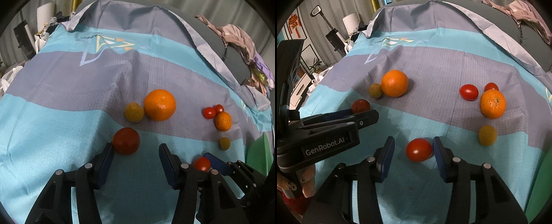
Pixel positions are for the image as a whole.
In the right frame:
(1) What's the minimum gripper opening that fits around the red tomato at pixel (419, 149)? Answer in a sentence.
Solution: The real width of the red tomato at pixel (419, 149) is roughly 29 mm.
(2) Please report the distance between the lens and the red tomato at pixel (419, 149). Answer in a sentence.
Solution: The distance between the lens and the red tomato at pixel (419, 149) is 107 mm.
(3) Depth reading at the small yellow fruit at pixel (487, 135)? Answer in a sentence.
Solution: The z-distance from the camera to the small yellow fruit at pixel (487, 135) is 103 mm.
